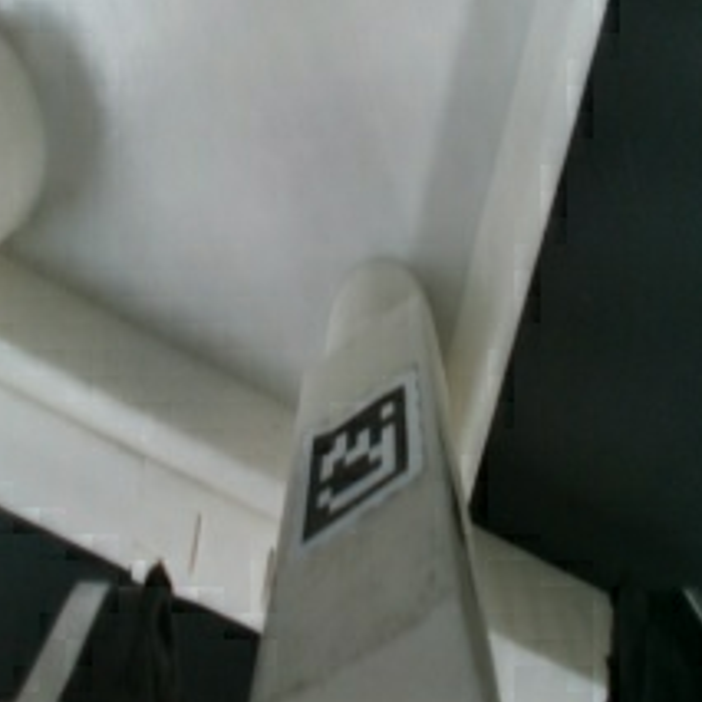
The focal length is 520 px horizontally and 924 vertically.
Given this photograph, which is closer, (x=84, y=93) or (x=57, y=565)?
(x=84, y=93)

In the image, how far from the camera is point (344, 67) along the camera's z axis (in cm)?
13.9

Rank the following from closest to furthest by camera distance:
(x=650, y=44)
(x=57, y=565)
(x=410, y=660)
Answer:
(x=410, y=660)
(x=650, y=44)
(x=57, y=565)

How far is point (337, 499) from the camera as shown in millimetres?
92

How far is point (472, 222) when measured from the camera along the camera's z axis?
148 millimetres

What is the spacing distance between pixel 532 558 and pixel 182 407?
0.372ft

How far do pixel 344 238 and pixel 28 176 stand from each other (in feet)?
0.283

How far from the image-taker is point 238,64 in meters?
0.139

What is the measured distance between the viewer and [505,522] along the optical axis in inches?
6.73

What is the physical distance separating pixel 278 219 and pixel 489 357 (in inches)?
2.46

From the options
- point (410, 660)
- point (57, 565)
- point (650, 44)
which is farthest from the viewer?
point (57, 565)

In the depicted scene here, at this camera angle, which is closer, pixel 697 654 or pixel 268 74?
pixel 697 654

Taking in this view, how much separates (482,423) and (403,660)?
7.6 cm

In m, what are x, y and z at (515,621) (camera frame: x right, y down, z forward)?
(0.048, 0.044, 0.151)

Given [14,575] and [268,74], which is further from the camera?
[14,575]

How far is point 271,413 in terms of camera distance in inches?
6.17

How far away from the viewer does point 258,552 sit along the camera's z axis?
140 millimetres

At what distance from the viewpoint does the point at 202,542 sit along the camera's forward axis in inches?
5.50

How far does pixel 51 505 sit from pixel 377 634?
4.21 inches

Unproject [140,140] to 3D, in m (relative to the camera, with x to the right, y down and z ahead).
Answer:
(-0.058, -0.033, 0.144)

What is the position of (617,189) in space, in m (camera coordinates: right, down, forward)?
(0.075, -0.026, 0.145)

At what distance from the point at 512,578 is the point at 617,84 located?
0.283 feet

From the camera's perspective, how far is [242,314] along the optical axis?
15.5cm
